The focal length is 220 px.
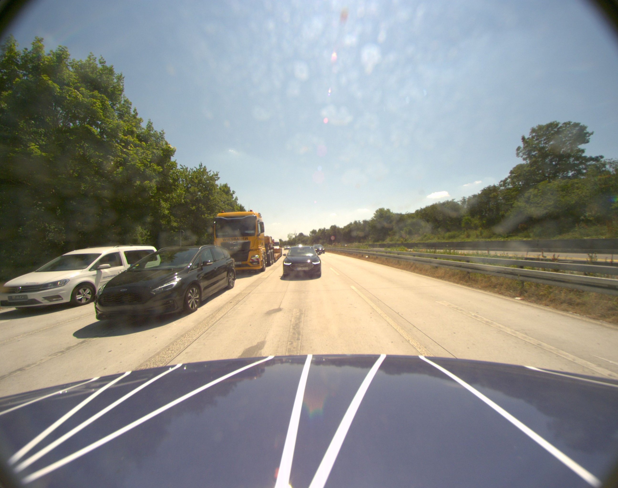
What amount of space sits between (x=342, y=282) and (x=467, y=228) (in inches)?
1169

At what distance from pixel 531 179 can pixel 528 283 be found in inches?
1328

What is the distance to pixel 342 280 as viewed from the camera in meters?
9.75

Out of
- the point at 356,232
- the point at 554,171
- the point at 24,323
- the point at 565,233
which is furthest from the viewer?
the point at 356,232

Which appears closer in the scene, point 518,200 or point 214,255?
point 214,255

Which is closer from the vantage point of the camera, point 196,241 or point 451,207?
point 196,241

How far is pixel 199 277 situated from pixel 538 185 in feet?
107

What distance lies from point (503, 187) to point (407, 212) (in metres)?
22.5

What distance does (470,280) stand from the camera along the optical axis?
25.9 feet

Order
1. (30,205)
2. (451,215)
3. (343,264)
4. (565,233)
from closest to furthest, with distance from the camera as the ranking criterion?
1. (30,205)
2. (343,264)
3. (565,233)
4. (451,215)

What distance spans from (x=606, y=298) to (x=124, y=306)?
9249 mm

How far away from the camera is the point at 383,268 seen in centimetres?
1328

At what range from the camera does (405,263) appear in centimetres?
1347

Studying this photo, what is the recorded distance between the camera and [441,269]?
9105 mm

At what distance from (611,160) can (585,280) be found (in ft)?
75.9

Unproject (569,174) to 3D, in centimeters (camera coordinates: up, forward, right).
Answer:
(843, 2554, 3056)

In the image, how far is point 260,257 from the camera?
12.1 metres

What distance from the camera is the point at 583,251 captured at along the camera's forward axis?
16.5 meters

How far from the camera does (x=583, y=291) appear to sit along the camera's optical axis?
4528mm

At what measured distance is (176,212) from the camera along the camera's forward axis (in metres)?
21.6

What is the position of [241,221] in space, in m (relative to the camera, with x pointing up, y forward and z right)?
(1.36, 11.80, -3.74)

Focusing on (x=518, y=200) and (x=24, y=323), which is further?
(x=518, y=200)

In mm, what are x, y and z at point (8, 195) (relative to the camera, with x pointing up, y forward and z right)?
(2345, 10054, -13953)
